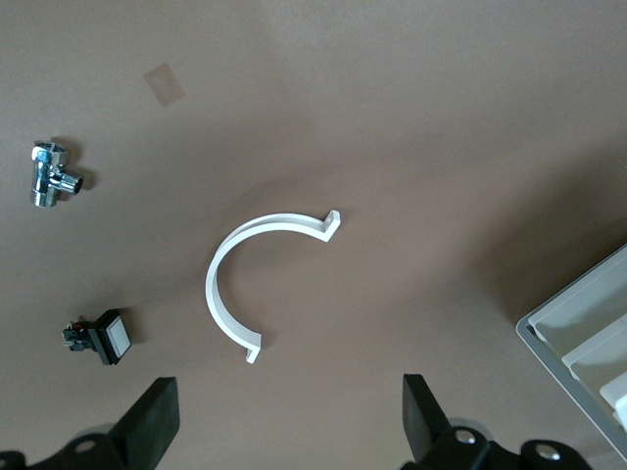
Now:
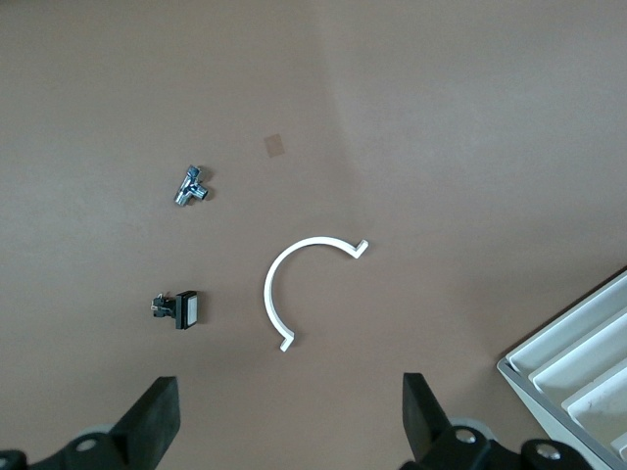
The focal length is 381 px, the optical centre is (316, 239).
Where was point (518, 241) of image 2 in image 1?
[553, 175]
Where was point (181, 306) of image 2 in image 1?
[100, 342]
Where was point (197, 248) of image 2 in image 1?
[97, 257]
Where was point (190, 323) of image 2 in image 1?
[121, 353]
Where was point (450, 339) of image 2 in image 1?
[458, 309]
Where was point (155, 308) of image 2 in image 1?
[68, 343]
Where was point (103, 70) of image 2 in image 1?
out of view
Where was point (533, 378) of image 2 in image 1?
[568, 361]
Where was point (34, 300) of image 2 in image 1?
out of view
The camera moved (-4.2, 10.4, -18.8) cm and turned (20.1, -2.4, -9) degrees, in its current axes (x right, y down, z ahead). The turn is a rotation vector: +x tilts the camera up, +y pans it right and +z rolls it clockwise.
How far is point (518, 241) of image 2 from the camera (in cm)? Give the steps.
Same point in image 1: (553, 175)
Lens distortion: small
With the camera's turn undone = (553, 175) rotated by (-20.1, 2.4, 9) degrees = (578, 351)
Shift in y = 351 − 241 = 110 px
Pixels from centre = 351 − 239 = 112 px
Depth = (focal length × move down − pixels from centre × move ahead) ÷ shift = (381 × 10.4 − 112 × (-18.8)) ÷ 110 = (3962.4 − (-2105.6)) ÷ 110 = 6068 ÷ 110 = 55.2 cm
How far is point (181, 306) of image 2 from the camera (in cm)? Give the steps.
Same point in image 1: (100, 342)
Lens distortion: small
With the camera's turn undone = (100, 342) rotated by (-20.1, 2.4, 9) degrees = (62, 460)
Shift in y = 460 − 306 = 154 px
Pixels from centre = 460 − 239 = 221 px
Depth = (focal length × move down − pixels from centre × move ahead) ÷ shift = (381 × 10.4 − 221 × (-18.8)) ÷ 154 = (3962.4 − (-4154.8)) ÷ 154 = 8117.2 ÷ 154 = 52.7 cm
